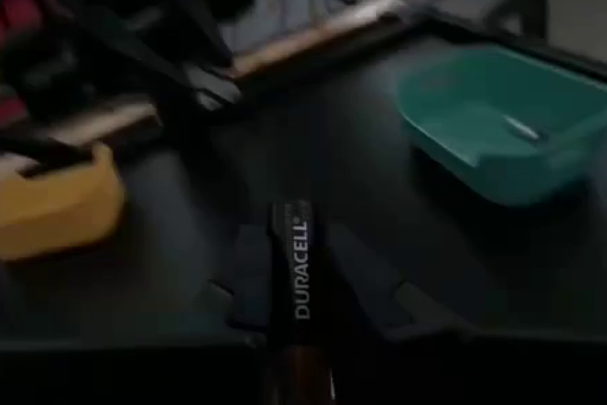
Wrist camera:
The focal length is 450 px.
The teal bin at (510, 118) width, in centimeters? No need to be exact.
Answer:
around 16cm
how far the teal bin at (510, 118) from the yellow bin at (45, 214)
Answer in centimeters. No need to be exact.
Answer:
around 43cm
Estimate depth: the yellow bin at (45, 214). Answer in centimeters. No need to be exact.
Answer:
around 42cm
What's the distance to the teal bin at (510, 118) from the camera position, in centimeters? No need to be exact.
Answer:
around 40cm
